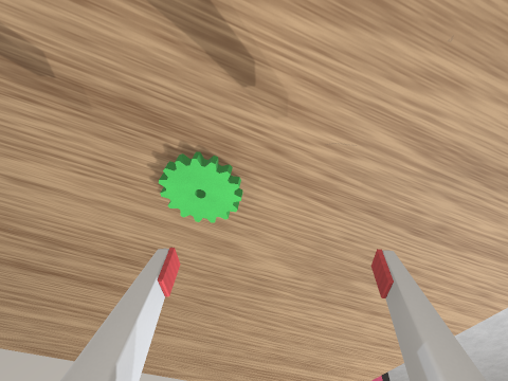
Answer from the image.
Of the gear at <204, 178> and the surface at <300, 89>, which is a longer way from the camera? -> gear at <204, 178>
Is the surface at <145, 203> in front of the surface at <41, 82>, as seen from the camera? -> no
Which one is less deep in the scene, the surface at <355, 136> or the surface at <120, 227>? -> surface at <355, 136>
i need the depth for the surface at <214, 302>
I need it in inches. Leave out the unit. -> 10.4
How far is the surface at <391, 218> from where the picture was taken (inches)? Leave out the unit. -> 7.0
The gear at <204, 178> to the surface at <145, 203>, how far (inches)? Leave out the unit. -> 2.2
